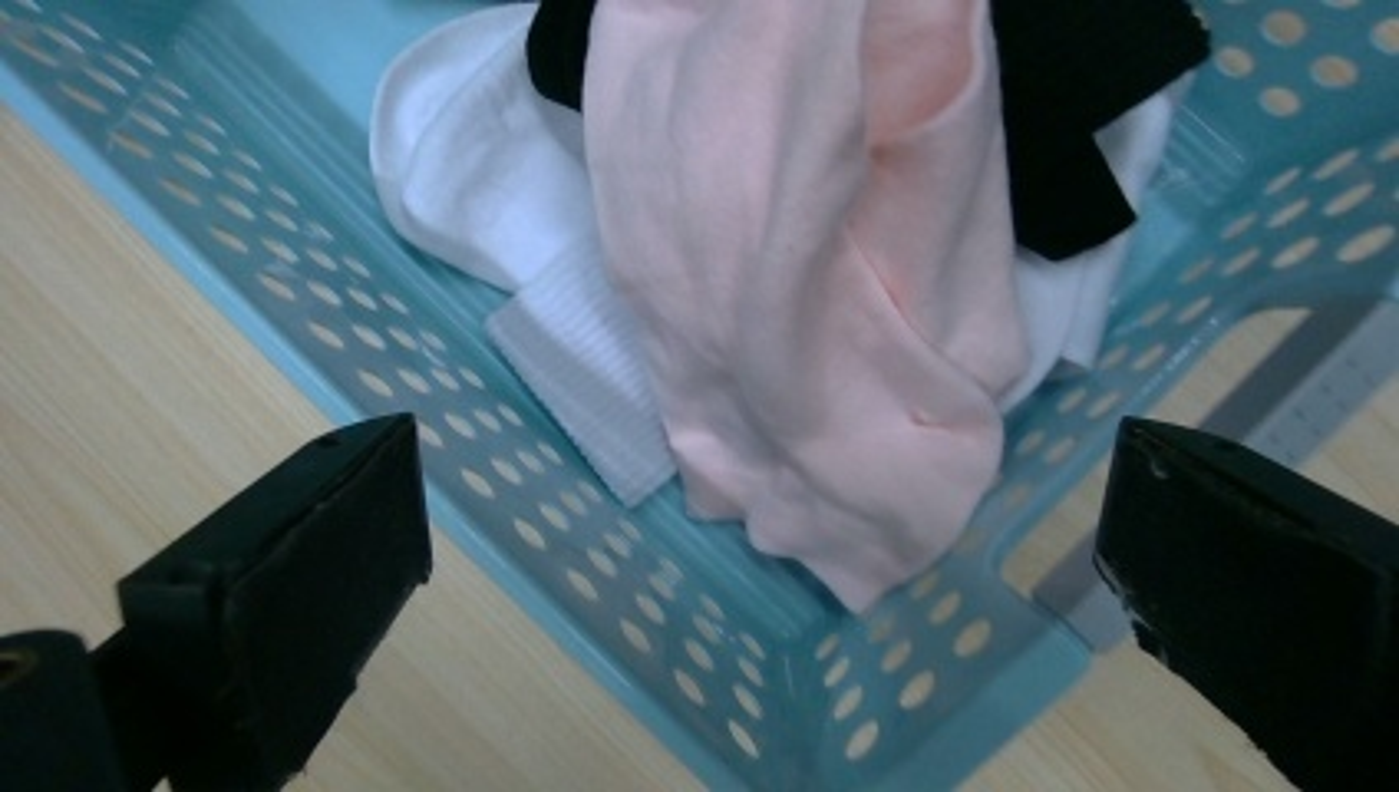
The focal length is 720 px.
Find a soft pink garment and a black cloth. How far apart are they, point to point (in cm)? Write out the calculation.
Soft pink garment: at (793, 120), depth ≈ 15.2 cm
Black cloth: at (1093, 54), depth ≈ 15.1 cm
Gap in the image plane ≈ 6.5 cm
Depth gap = 15.2 - 15.1 = 0.1 cm
Total distance = √(gap in the image plane² + depth gap²) = √(6.5² + 0.1²) = 6.5 cm
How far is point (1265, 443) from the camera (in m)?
0.12
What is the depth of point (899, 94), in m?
0.14
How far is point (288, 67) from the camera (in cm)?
21.7
